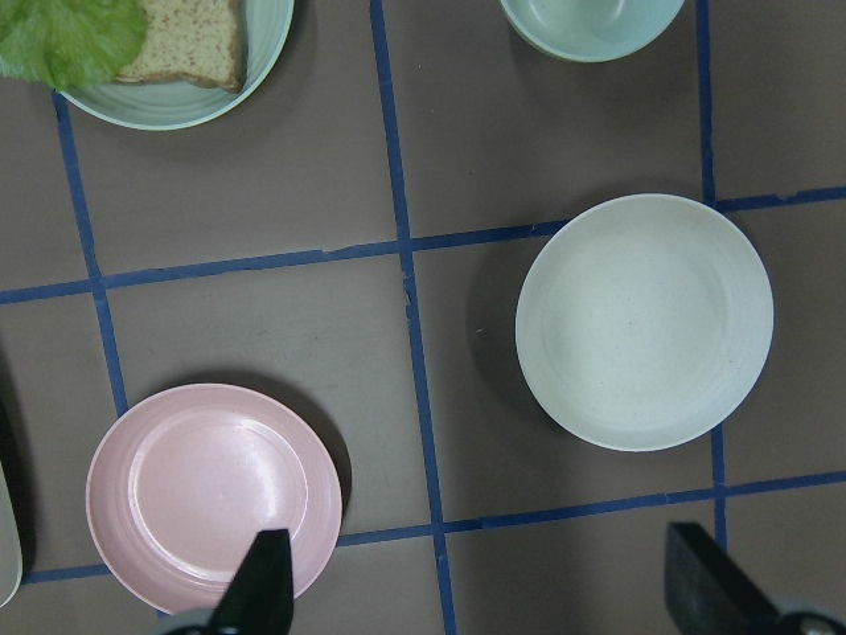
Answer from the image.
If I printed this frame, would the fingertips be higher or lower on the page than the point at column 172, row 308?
Lower.
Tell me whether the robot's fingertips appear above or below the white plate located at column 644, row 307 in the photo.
Below.
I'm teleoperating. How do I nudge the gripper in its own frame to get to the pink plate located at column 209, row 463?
Left by 19.3 centimetres; down by 9.9 centimetres; forward by 33.3 centimetres.
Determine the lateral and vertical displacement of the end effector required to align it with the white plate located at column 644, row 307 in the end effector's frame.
Right by 15.9 centimetres; up by 3.0 centimetres.
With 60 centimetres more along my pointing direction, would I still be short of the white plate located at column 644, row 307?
No.
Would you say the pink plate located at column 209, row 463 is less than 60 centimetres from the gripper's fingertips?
Yes.
